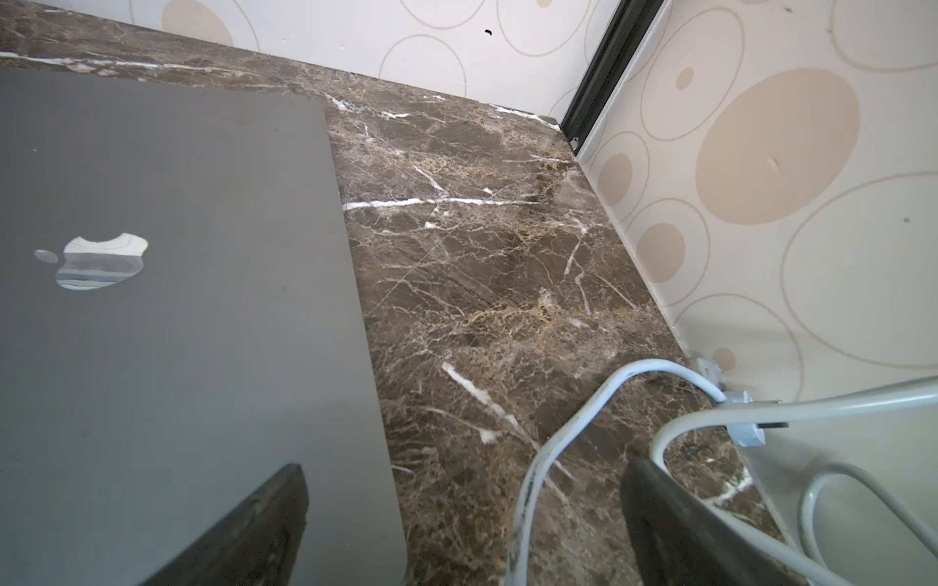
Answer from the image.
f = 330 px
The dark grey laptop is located 5.9 in from the end effector's fingertips.
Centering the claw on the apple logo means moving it 6.7 in to the left and 1.3 in up.
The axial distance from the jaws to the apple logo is 2.9 in.
